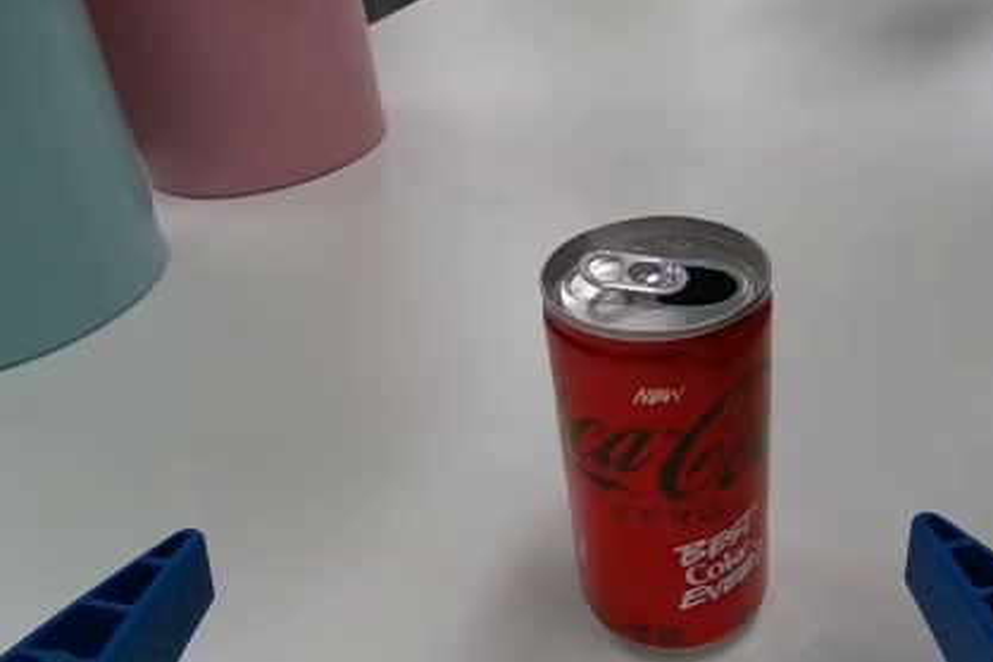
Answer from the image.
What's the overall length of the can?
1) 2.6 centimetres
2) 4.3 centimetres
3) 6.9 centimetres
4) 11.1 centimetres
4
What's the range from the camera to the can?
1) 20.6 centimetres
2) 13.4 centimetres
1
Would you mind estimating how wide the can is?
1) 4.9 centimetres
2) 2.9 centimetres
1
